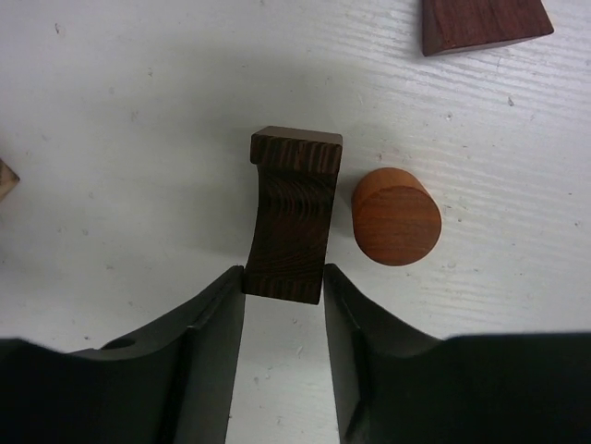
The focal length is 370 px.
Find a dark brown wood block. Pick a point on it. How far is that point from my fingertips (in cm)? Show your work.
Where the fingertips would meet: at (284, 272), depth ≈ 14.9 cm
Dark brown wood block: at (296, 161), depth ≈ 12.2 cm
Ahead = object depth - fingertip depth = 12.2 - 14.9 = -2.7 cm
Right of the fingertips ≈ 0.5 cm
Down from the fingertips ≈ -4.0 cm
Distance = √(ahead² + right² + down²) = √((-2.7)² + 0.5² + (-4.0)²) = 4.9 cm
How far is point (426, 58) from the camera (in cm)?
12.7
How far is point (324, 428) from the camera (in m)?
0.195
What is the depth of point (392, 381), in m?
0.047
